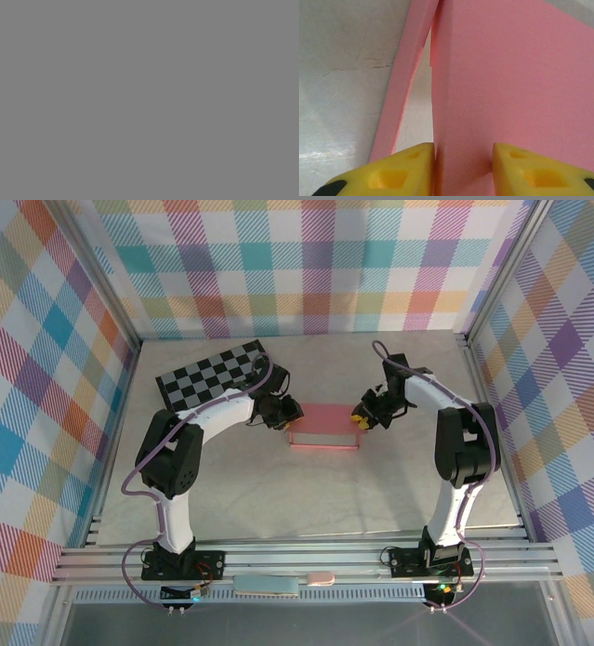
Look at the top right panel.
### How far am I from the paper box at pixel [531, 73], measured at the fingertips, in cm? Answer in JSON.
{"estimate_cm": 5.2}

